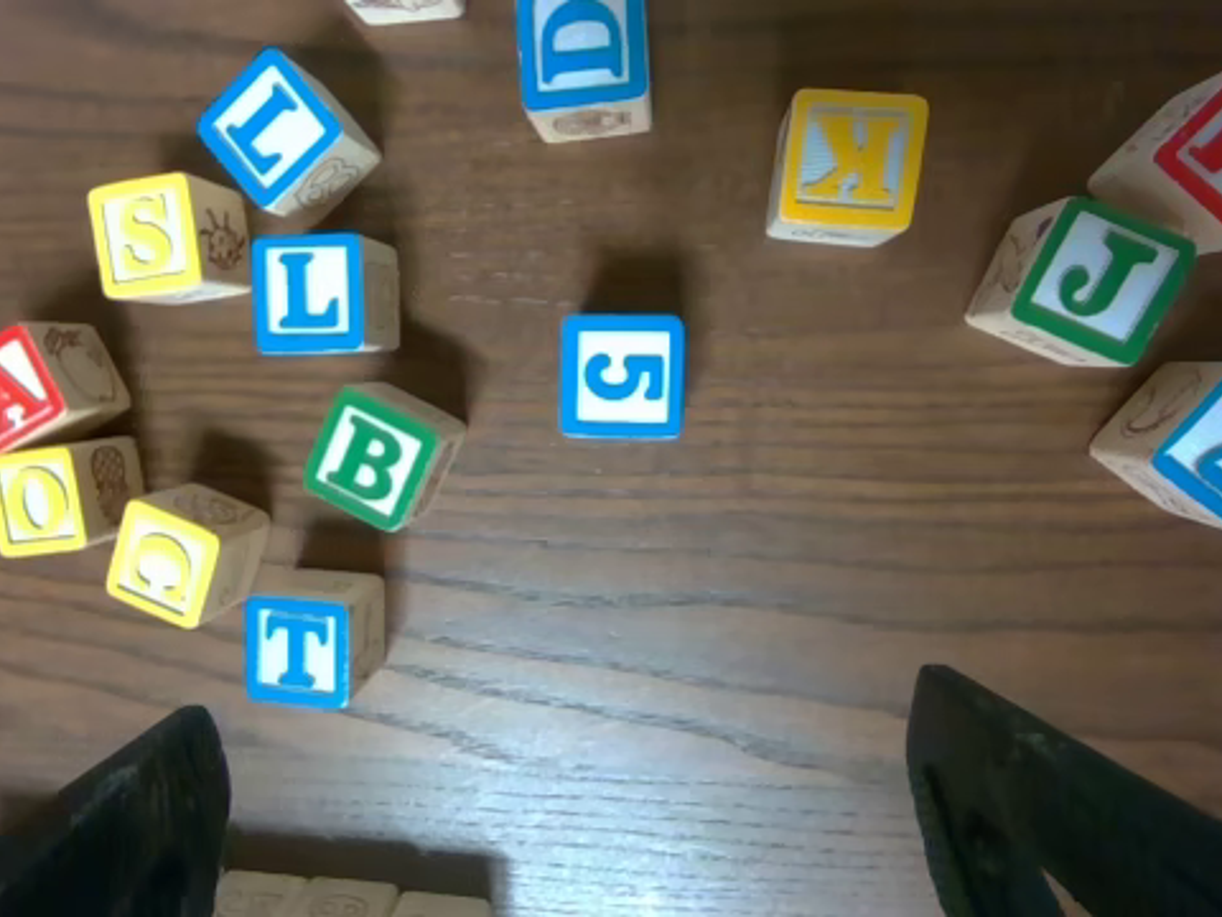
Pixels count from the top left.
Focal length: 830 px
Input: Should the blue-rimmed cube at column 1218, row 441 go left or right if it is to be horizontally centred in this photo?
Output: Left.
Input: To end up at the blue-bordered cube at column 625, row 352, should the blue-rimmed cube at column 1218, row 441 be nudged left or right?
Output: Left.
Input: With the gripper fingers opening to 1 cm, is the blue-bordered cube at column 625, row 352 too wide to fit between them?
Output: Yes.
